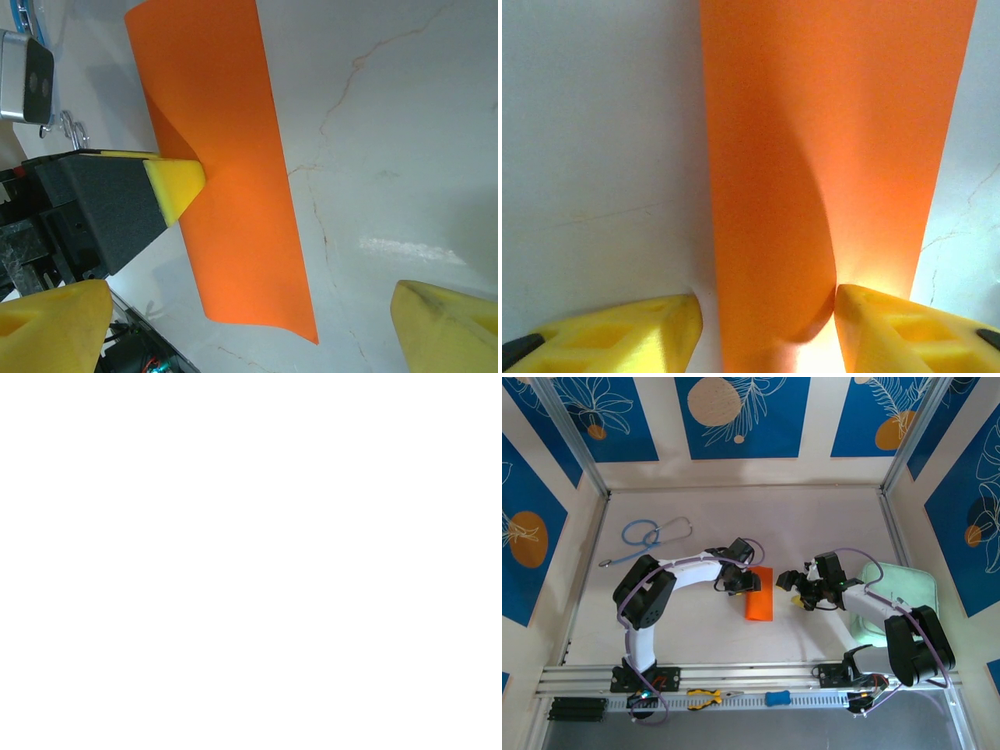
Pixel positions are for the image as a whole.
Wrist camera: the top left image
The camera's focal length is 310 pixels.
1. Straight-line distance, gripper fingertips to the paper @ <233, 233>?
About 0.105 meters.
